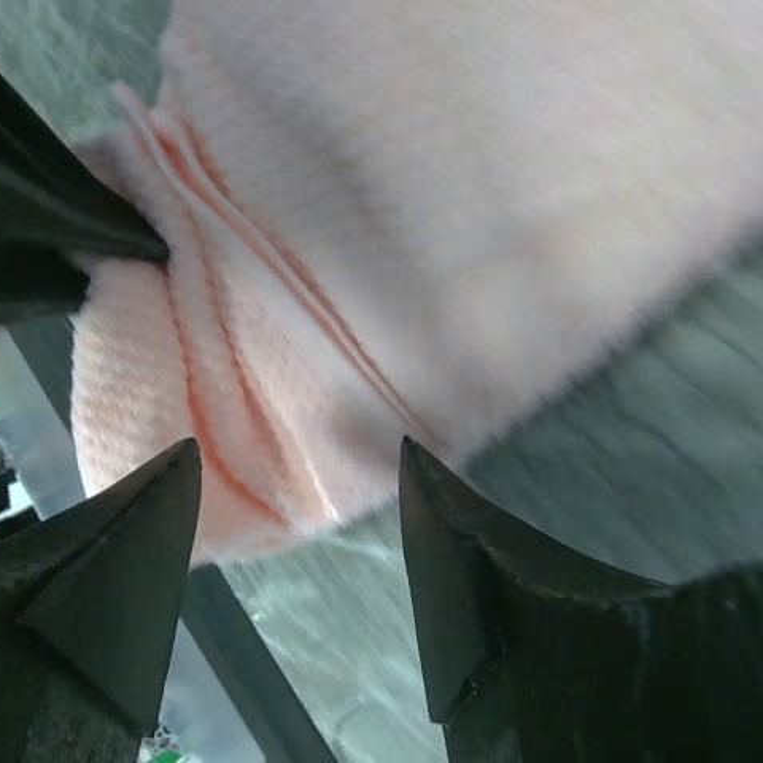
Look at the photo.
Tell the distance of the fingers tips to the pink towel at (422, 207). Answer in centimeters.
6.4 centimetres

